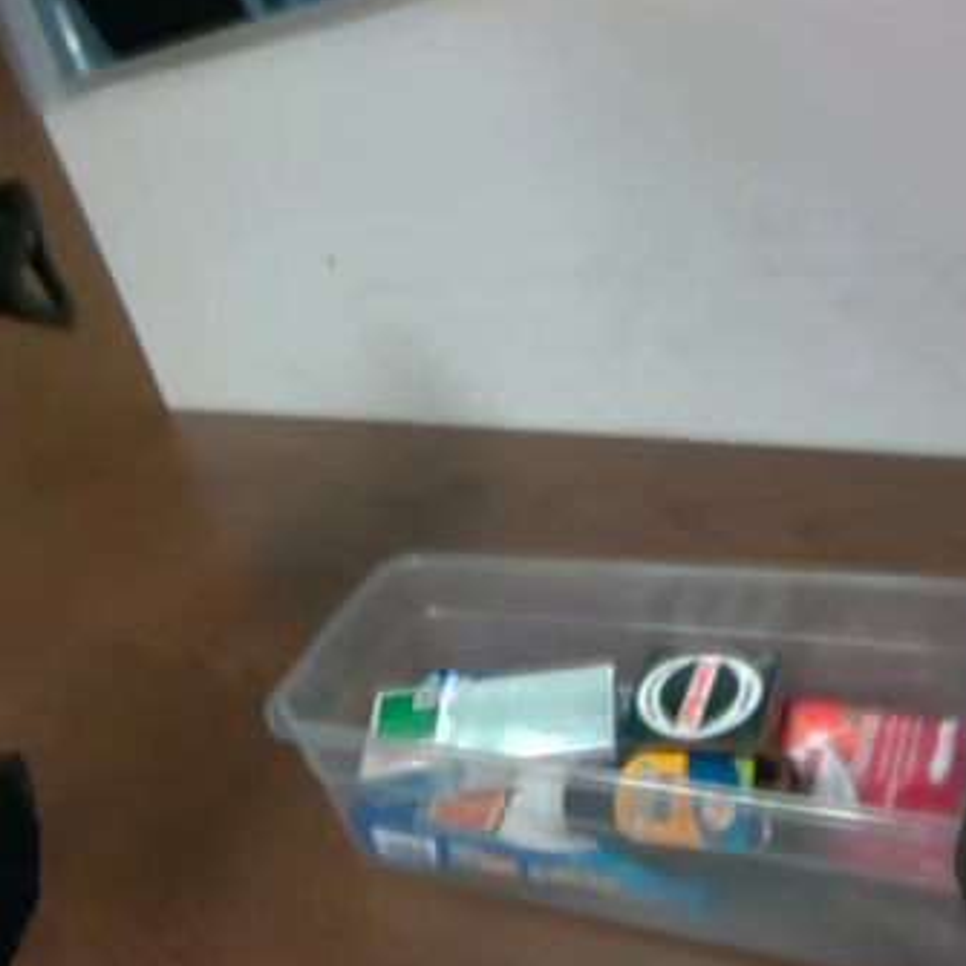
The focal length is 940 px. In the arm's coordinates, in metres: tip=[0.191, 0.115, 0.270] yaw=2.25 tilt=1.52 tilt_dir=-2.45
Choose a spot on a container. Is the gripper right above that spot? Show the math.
Container: pixel (834, 898)
Spot straight below the gripper: below the image
Gap right in the image ≈ 0.057 m
Gap up in the image ≈ 0.156 m
Image right, in the arm's axes = (cos(yaw), sin(yaw)) = (cos(2.25), sin(2.25)) = (-0.628, 0.778)
Image up, in the arm's axes = (-sin(yaw), cos(yaw)) = (-0.778, -0.628)
Move = gap right × image right + gap up × image up = 0.057 × (-0.628, 0.778) + 0.156 × (-0.778, -0.628) = (-0.157, -0.054) m
Goal = tip + move = (0.191, 0.115) + (-0.157, -0.054) = (0.034, 0.061) m
Length of the move = √((-0.157)² + (-0.054)²) = 0.166 m
Lined up (within 0.02 m)? 0.166 ≥ 0.02, so no
